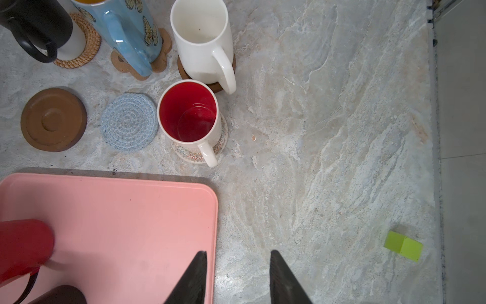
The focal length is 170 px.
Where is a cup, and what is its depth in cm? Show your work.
Location: (200, 22)
Endpoints: (177, 51), (232, 42)
Size in pixels = √((232 − 177)² + (51 − 42)²) = 56 px
Actual size ≈ 8.4 cm
Distance from the camera = focal length × actual size ÷ size in pixels = 170 × 8.4 ÷ 56 = 25.5 cm
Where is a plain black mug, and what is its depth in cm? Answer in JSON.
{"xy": [38, 21], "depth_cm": 25.4}
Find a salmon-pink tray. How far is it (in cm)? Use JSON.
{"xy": [132, 229], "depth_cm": 30.0}
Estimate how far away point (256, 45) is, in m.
0.339
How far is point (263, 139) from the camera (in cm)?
32.1
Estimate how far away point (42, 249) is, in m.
0.277
